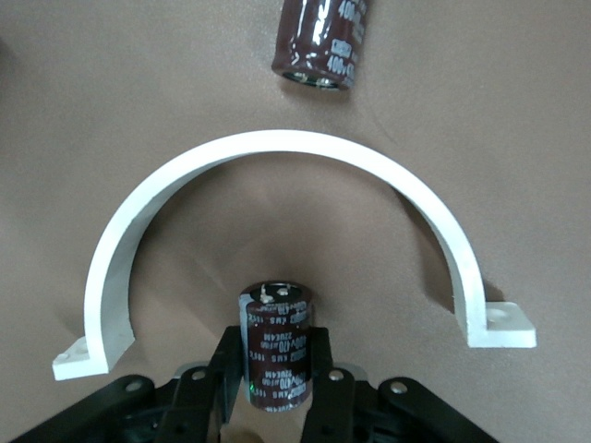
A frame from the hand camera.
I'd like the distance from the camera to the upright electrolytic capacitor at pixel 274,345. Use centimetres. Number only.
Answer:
13.7
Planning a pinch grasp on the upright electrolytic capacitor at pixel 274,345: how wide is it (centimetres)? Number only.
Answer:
2.6
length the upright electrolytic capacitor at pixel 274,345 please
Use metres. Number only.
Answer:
0.052
